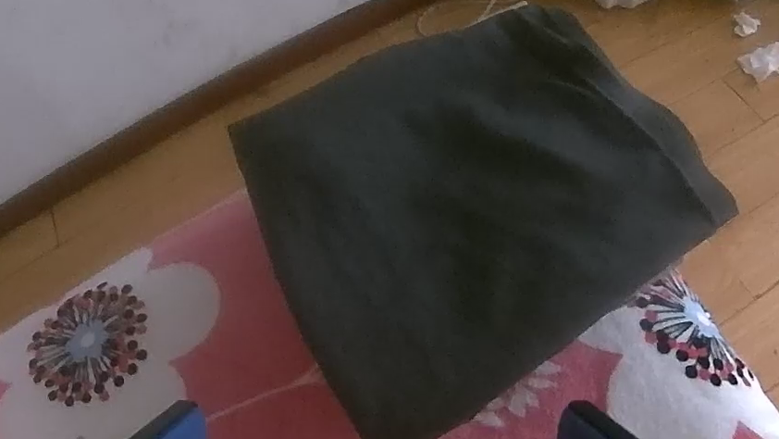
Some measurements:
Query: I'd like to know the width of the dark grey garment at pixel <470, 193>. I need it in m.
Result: From the image, the width of the dark grey garment at pixel <470, 193> is estimated at 0.260 metres.
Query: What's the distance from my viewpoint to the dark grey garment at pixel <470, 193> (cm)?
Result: Looking through the camera, the dark grey garment at pixel <470, 193> is about 42.3 centimetres away.
